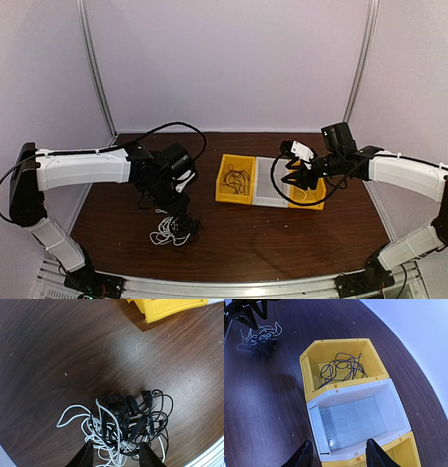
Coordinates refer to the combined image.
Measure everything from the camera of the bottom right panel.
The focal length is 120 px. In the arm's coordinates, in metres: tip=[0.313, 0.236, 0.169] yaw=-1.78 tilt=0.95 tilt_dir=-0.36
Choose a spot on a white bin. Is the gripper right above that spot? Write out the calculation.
White bin: pixel (392, 393)
Going straight down, the gripper lands at: (326, 445)
Gap right in the picture ≈ 0.129 m
Gap up in the picture ≈ 0.094 m
Picture right, in the arm's axes = (cos(yaw), sin(yaw)) = (cos(-1.78), sin(-1.78)) = (-0.208, -0.978)
Picture up, in the arm's axes = (-sin(yaw), cos(yaw)) = (0.978, -0.208)
Move = gap right × picture right + gap up × picture up = 0.129 × (-0.208, -0.978) + 0.094 × (0.978, -0.208) = (0.065, -0.146) m
New position = tip + move = (0.313, 0.236) + (0.065, -0.146) = (0.378, 0.090) m
Distance to move = √(0.065² + (-0.146)²) = 0.160 m
Lined up (within 0.02 m)? 0.160 ≥ 0.02, so no
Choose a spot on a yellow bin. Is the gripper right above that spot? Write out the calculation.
Yellow bin: pixel (308, 359)
Going straight down, the gripper lands at: (326, 445)
Gap right in the picture ≈ -0.049 m
Gap up in the picture ≈ 0.183 m
Picture right, in the arm's axes = (cos(yaw), sin(yaw)) = (cos(-1.78), sin(-1.78)) = (-0.208, -0.978)
Picture up, in the arm's axes = (-sin(yaw), cos(yaw)) = (0.978, -0.208)
Move = gap right × picture right + gap up × picture up = -0.049 × (-0.208, -0.978) + 0.183 × (0.978, -0.208) = (0.189, 0.010) m
New position = tip + move = (0.313, 0.236) + (0.189, 0.010) = (0.502, 0.246) m
Distance to move = √(0.189² + 0.010²) = 0.189 m
Lined up (within 0.02 m)? 0.189 ≥ 0.02, so no
